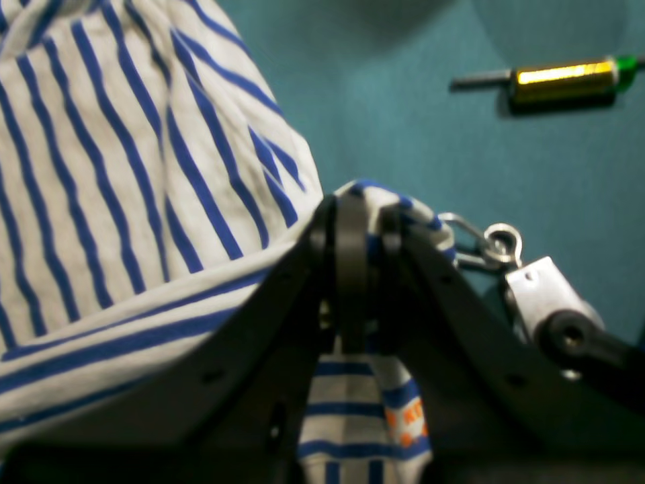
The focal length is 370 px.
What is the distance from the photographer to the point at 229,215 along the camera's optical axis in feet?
0.579

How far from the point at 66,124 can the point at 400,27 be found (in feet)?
0.570

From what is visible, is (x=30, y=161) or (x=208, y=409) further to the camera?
(x=30, y=161)

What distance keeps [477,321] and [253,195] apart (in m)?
0.129

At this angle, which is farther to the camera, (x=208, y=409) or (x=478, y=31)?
(x=478, y=31)

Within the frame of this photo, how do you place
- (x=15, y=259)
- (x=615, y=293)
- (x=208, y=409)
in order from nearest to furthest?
(x=208, y=409) → (x=615, y=293) → (x=15, y=259)

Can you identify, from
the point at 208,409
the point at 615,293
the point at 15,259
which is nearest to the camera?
the point at 208,409

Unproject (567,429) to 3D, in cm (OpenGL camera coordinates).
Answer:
(3.2, -2.4, -4.4)

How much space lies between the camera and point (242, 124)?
171mm

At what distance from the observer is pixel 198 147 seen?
7.01 inches

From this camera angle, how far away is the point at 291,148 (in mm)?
171

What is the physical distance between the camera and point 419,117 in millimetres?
169

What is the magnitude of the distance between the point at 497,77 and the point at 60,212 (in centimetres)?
21.9

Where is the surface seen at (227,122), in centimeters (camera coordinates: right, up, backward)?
(-4.2, 5.5, -17.4)

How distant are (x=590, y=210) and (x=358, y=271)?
4.89 inches

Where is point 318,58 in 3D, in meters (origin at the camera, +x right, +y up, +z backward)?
(-0.001, 0.091, -0.183)

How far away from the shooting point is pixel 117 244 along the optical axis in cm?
18.5

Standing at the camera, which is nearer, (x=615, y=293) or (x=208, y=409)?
(x=208, y=409)

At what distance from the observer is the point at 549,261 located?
13.3 centimetres

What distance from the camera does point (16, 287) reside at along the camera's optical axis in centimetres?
19.1

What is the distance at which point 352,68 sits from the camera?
179 millimetres

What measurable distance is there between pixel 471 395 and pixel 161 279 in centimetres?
15.4

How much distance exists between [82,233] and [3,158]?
0.199 ft
